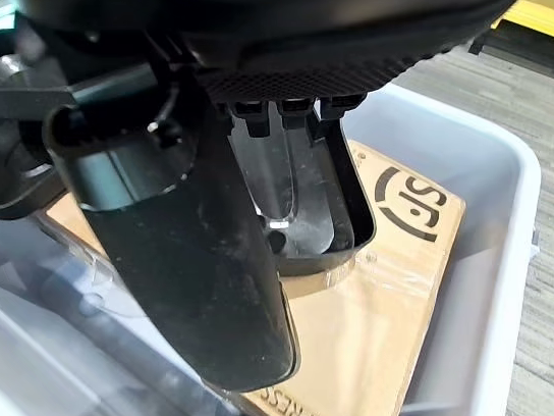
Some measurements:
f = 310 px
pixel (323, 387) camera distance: 20.8 centimetres
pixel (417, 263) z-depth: 26.7 centimetres
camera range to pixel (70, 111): 6.1 centimetres
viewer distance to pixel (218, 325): 8.7 centimetres
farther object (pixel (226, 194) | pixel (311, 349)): pixel (311, 349)
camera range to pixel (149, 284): 7.5 centimetres
